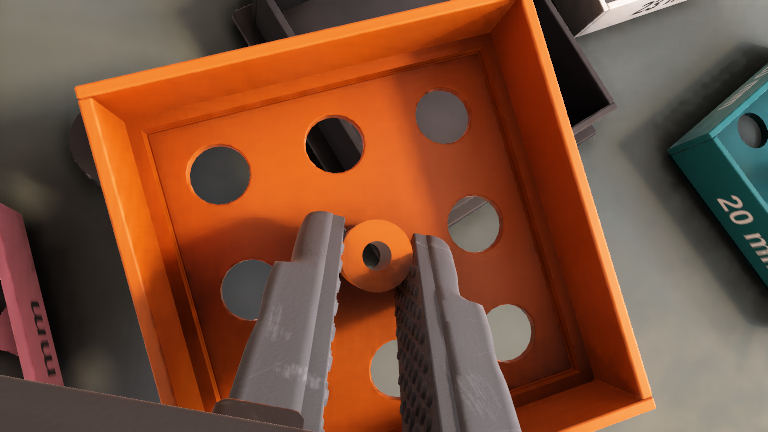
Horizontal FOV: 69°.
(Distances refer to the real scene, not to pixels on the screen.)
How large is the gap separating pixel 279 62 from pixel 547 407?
0.115 m

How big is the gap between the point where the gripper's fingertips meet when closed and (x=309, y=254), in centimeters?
3.1

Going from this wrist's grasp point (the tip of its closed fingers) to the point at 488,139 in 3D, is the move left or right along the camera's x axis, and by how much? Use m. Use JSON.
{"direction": "right", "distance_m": 0.035}

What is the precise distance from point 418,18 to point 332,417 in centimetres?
10.8

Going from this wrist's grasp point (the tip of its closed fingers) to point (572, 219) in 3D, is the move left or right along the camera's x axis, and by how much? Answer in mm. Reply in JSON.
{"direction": "right", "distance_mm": 53}

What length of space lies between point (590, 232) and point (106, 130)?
0.119m

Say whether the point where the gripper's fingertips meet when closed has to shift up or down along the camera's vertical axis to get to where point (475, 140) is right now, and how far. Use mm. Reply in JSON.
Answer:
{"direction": "up", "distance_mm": 33}

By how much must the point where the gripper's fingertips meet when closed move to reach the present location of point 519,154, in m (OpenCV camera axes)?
(0.043, -0.029, 0.011)

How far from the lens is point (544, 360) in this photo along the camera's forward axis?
165mm

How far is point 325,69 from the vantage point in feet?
0.508

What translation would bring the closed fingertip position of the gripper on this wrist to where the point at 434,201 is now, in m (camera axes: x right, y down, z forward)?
(0.018, -0.015, 0.012)

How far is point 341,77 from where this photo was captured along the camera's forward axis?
158mm

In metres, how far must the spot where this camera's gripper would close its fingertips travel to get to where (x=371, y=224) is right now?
0.016

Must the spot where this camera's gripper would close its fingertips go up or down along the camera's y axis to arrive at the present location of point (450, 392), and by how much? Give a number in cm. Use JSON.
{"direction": "down", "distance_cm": 1.9}

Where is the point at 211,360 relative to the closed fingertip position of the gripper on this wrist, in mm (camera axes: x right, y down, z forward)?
(-43, 28, 0)

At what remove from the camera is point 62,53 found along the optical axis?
22.0cm

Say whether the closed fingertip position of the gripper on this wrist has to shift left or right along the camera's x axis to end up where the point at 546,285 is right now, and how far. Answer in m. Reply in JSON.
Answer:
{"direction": "right", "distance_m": 0.052}

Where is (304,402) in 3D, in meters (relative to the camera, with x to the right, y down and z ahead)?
(-0.012, 0.028, 0.085)

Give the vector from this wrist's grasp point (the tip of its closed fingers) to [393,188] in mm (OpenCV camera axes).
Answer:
(6, -19, 10)

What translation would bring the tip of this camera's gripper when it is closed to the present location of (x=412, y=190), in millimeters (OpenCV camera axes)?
(12, -18, 11)
